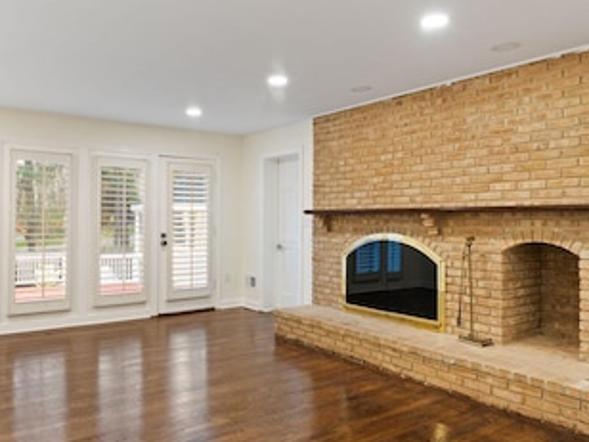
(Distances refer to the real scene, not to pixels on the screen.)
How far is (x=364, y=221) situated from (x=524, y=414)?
8.22 ft

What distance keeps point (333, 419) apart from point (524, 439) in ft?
3.67

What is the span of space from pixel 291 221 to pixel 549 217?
3602 millimetres

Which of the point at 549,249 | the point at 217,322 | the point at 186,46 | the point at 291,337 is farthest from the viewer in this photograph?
the point at 217,322

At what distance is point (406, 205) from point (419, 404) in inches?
76.3

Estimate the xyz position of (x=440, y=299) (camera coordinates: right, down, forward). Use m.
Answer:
(1.26, 0.68, 4.54)

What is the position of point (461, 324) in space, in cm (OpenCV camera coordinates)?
(139, 86, 438)

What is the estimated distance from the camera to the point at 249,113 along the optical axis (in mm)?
5930

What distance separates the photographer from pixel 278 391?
3.82m

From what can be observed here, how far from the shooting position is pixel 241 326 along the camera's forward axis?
6092 mm

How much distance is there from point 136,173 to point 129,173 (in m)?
0.10

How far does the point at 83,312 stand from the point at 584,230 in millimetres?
5256

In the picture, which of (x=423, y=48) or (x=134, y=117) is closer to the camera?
(x=423, y=48)

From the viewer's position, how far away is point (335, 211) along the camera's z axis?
5507 mm

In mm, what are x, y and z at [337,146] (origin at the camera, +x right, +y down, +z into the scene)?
(470, -824, 5770)

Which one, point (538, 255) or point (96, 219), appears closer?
point (538, 255)

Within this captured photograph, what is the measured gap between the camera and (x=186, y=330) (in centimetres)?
586

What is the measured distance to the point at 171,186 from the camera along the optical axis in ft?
22.4

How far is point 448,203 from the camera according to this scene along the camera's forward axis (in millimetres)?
4537

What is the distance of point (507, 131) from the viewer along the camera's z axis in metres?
4.09

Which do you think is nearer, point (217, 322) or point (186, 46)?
point (186, 46)

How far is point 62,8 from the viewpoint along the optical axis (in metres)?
2.99

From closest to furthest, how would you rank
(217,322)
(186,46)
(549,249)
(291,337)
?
(186,46) → (549,249) → (291,337) → (217,322)
